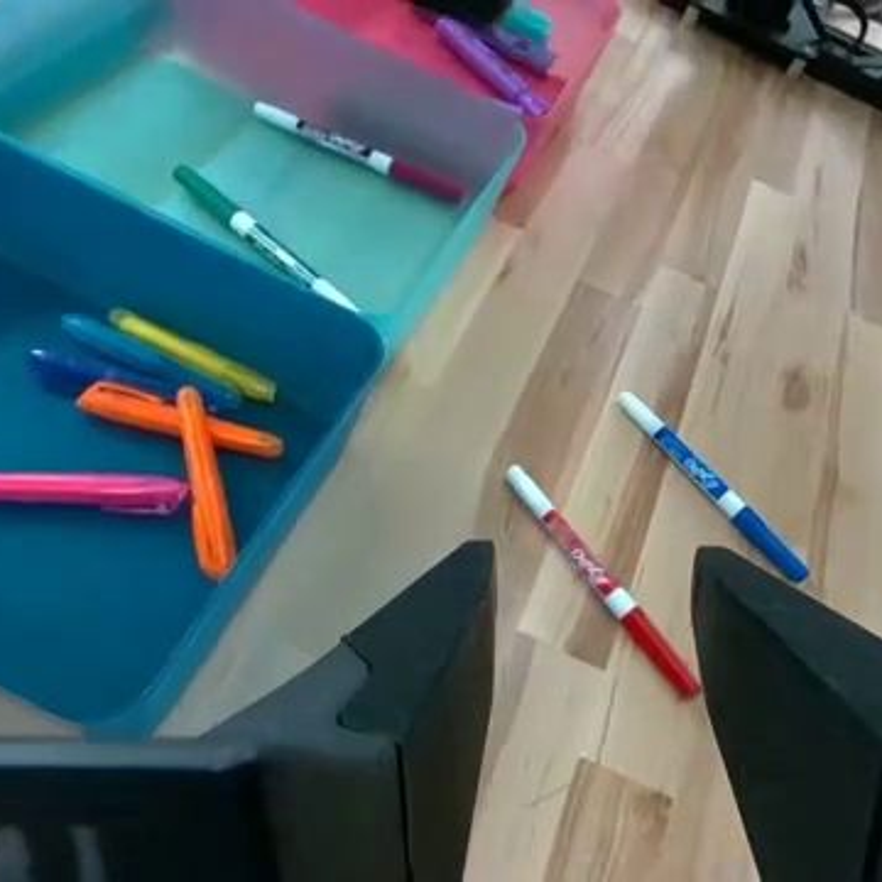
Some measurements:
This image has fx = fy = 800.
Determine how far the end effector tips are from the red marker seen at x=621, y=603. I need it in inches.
Looks like 10.5 in.
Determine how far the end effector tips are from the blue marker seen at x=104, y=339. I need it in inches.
Looks like 13.1 in.
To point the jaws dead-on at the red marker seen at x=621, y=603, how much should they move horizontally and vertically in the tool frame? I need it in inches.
Aligning the claw with the red marker seen at x=621, y=603 in gripper coordinates takes 1.1 in to the right and 5.5 in down.
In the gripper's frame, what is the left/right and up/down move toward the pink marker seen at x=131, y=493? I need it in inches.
Shift 7.0 in to the left and 2.9 in down.
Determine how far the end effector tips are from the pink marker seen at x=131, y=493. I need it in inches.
Looks like 11.0 in.
